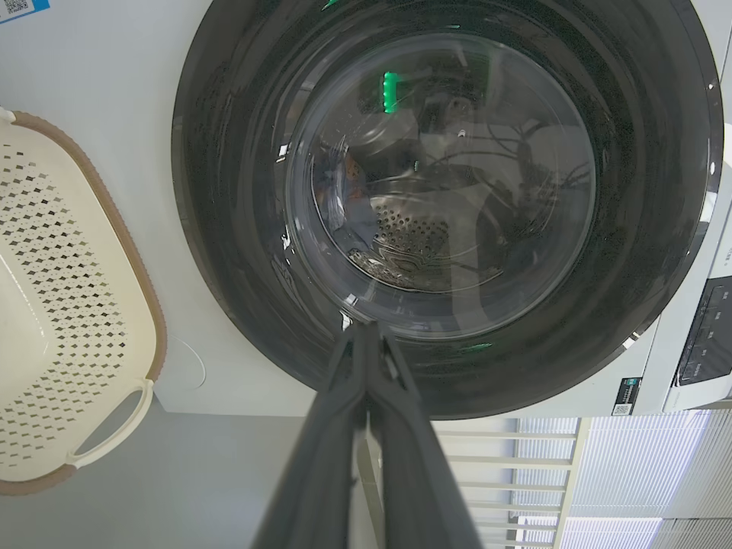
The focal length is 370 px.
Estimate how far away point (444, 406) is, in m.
0.399
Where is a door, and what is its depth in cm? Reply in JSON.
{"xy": [233, 251], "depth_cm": 36.0}
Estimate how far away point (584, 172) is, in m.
0.318
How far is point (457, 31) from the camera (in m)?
0.287
